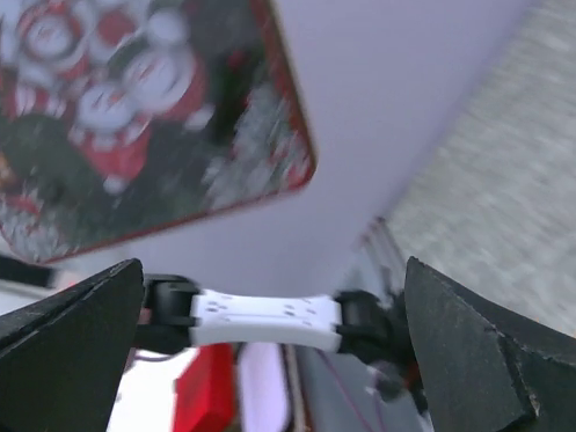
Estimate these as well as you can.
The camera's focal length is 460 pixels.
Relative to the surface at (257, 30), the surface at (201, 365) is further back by 41.0 in.
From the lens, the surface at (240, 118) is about 8.4 in away.
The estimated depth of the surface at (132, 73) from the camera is 8.0 in.
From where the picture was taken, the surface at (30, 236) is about 9.5 in away.
